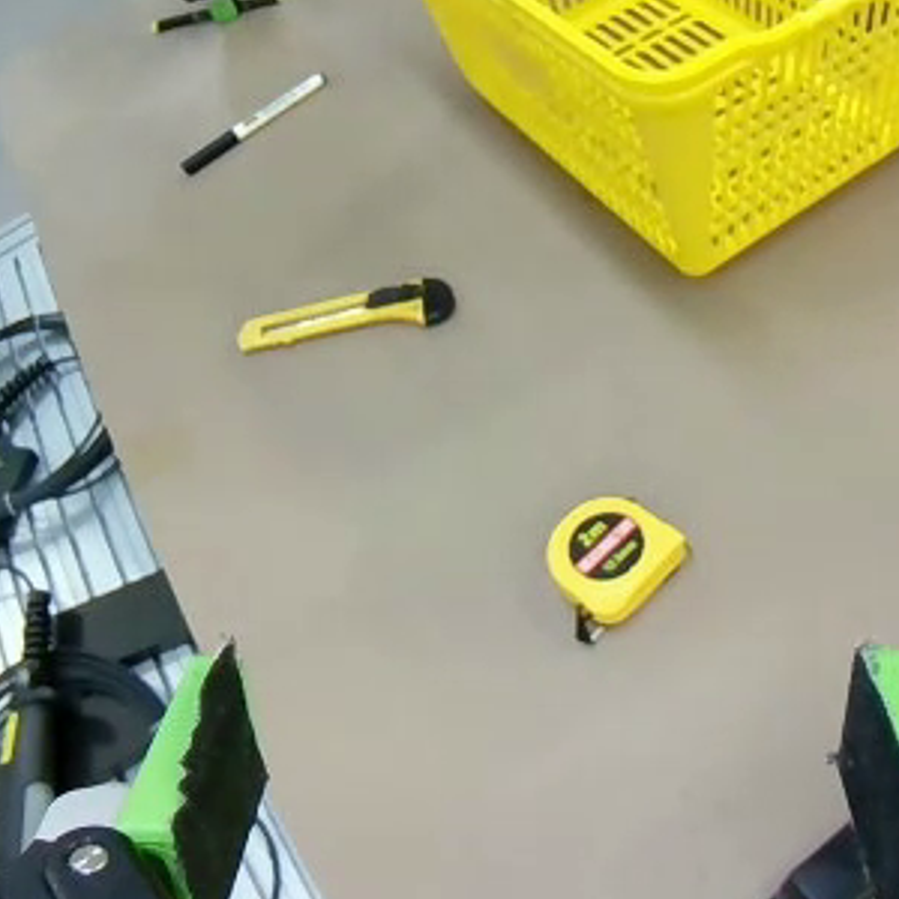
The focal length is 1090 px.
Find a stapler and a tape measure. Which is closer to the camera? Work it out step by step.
Stapler: pixel (834, 897), depth ≈ 41.2 cm
Tape measure: pixel (612, 555), depth ≈ 53.2 cm
Compare the depths: 41.2 < 53.2
Closer to the camera: stapler
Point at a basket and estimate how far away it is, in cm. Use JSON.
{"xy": [777, 163], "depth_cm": 59.7}
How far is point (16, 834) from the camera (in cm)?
60.2
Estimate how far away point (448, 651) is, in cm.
54.1
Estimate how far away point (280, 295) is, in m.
0.723
